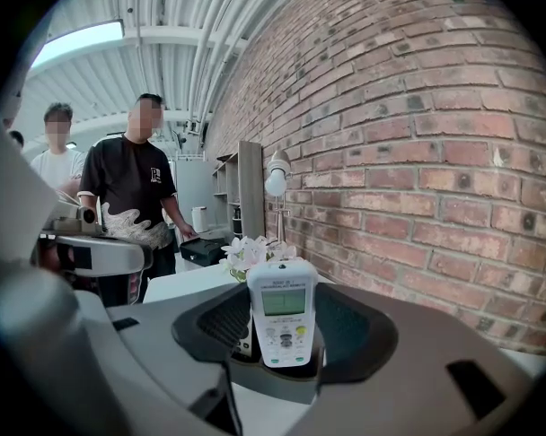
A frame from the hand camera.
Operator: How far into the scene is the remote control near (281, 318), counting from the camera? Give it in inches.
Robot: 3.5
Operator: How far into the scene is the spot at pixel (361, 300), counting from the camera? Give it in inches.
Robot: 2.3
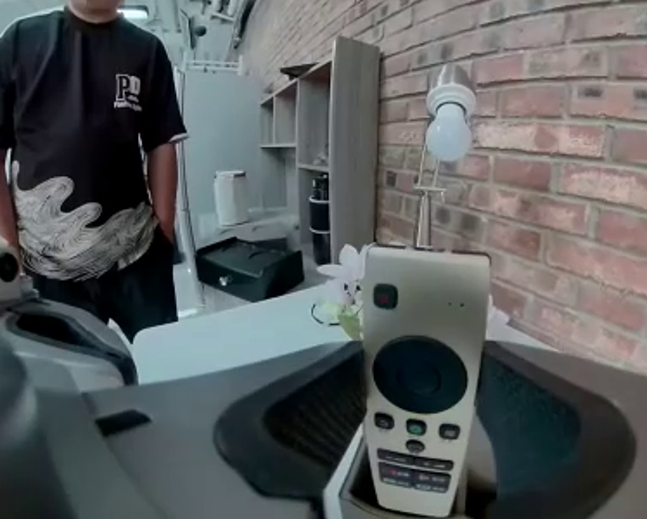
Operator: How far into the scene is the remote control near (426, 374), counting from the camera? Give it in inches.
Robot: 3.5
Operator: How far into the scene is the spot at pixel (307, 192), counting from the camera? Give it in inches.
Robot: 33.6
